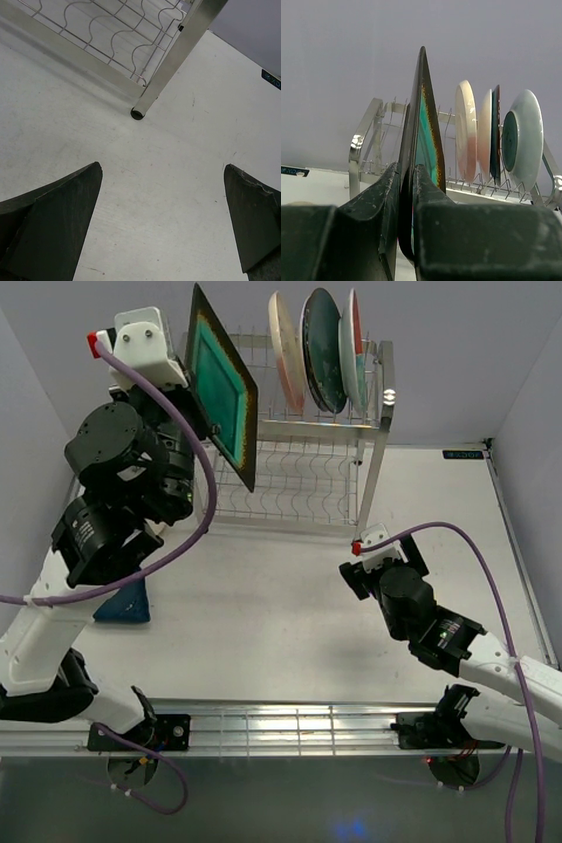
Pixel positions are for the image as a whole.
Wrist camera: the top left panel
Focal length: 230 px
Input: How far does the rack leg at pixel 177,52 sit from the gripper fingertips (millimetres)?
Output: 167
